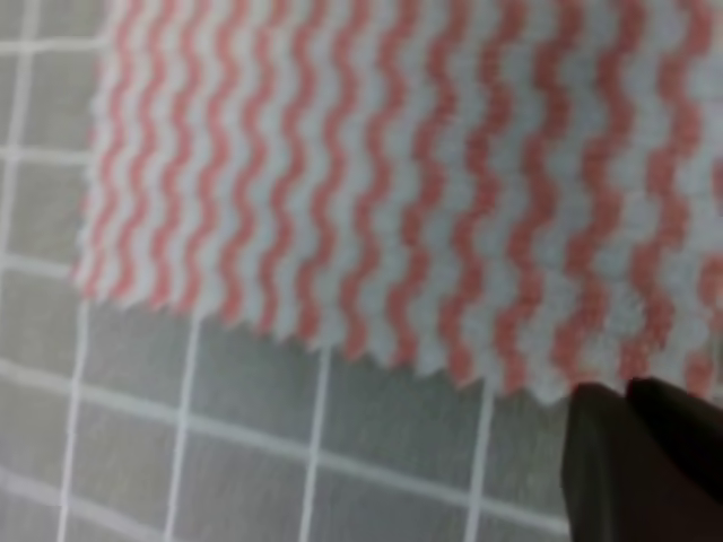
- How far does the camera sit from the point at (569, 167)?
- 163 mm
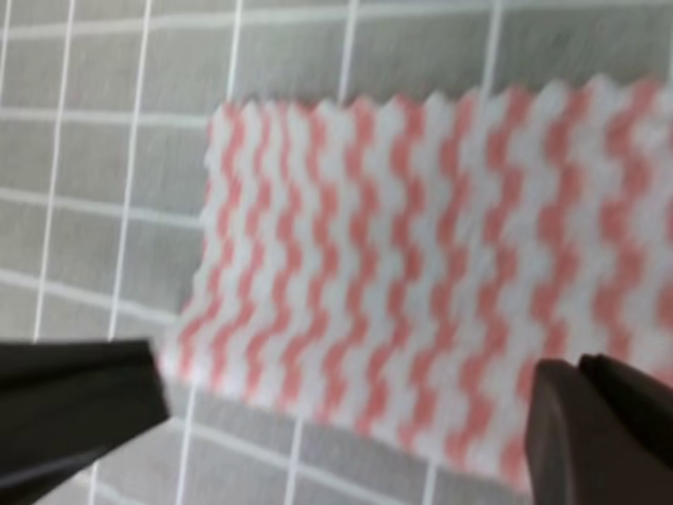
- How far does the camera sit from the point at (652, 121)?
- 157 mm
